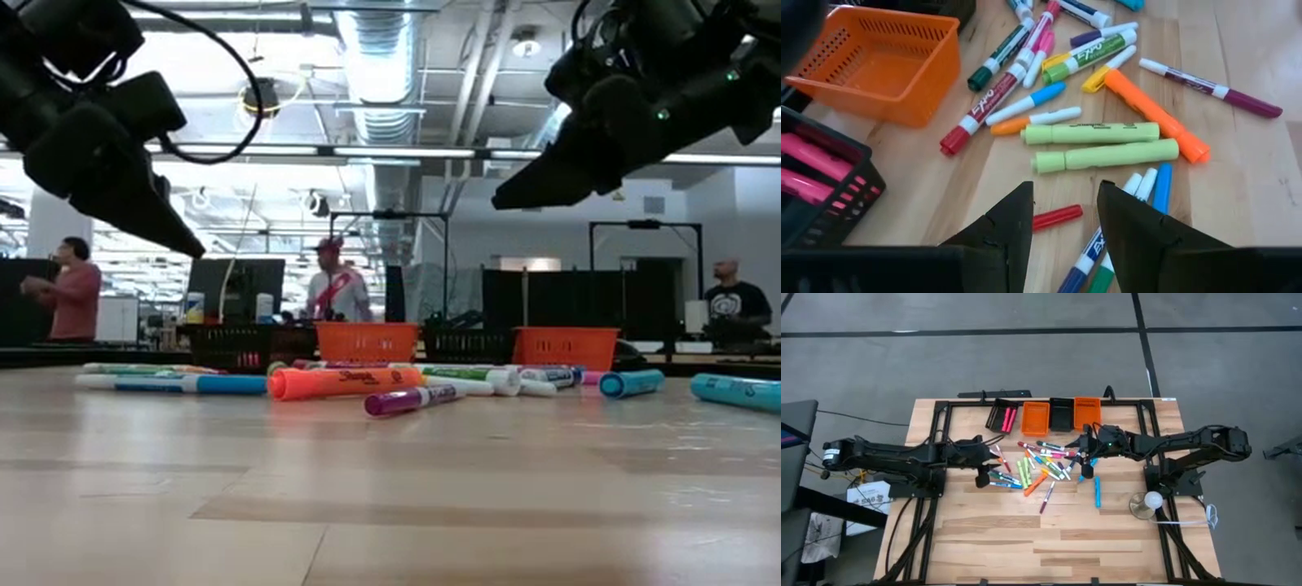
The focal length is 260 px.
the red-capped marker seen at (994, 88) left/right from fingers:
left: 6 centimetres
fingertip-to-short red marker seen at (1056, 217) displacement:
left: 0 centimetres / down: 6 centimetres / forward: 7 centimetres
